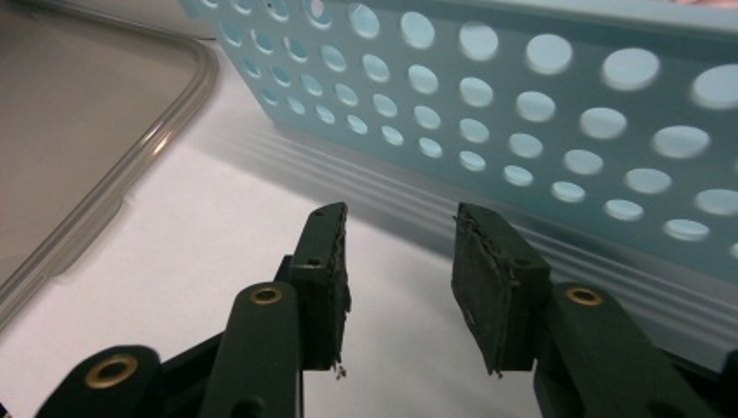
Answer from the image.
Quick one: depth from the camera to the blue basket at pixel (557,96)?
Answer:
~85 millimetres
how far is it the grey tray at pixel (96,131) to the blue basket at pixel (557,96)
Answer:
~223 millimetres
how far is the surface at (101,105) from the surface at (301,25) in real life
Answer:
~168 millimetres
